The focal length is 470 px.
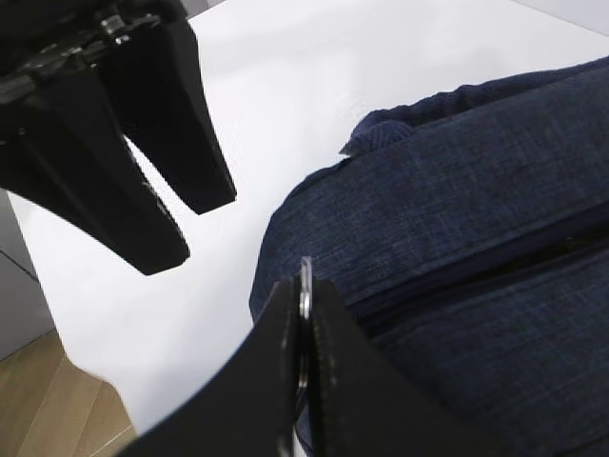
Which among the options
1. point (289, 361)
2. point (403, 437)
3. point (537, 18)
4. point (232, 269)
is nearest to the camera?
point (403, 437)

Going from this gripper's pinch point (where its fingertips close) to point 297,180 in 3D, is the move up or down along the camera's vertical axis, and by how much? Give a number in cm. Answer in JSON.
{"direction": "up", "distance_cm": 5.5}

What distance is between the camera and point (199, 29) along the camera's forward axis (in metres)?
0.662

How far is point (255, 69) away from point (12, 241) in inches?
35.08

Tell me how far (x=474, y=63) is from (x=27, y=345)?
1.446 m

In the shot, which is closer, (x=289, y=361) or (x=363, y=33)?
(x=289, y=361)

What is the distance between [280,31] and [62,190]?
1.769 feet

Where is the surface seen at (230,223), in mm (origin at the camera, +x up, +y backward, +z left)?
(-11, -437, 71)

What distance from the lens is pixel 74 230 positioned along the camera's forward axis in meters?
0.480

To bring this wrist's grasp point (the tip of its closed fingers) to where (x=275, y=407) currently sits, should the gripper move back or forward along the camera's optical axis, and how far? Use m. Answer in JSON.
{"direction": "back", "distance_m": 0.055}

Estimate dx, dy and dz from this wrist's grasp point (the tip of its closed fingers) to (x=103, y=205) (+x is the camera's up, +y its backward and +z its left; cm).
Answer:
(2.7, -1.9, 5.9)

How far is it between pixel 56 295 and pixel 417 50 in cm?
46.0

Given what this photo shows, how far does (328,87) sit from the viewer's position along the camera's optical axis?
533 mm

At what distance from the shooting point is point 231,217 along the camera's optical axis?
0.441 m

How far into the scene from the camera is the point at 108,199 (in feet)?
0.456

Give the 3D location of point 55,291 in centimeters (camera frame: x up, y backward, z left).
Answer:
(-7.5, -43.8, 23.4)

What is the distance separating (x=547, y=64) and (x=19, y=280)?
1280 millimetres

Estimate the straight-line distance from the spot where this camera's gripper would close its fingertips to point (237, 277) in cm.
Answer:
28.6

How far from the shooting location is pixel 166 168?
191 millimetres

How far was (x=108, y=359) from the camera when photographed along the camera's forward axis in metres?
0.380

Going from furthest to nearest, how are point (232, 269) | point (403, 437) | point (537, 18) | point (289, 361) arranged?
point (537, 18) > point (232, 269) > point (289, 361) > point (403, 437)

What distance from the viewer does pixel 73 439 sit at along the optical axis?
1163 mm

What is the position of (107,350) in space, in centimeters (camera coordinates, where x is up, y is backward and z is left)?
(-11.5, -38.6, 16.4)

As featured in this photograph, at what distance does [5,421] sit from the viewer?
4.150 ft

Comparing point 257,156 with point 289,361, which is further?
point 257,156

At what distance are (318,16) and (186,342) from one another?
1.506 feet
